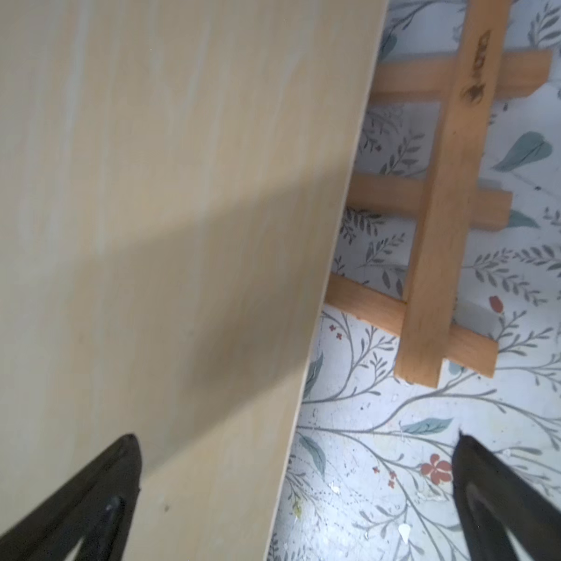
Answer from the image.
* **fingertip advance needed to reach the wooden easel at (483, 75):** 12.6 cm.
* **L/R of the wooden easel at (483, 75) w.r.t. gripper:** Right.
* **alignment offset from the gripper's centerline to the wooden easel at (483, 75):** Right by 9.3 cm; up by 10.2 cm.
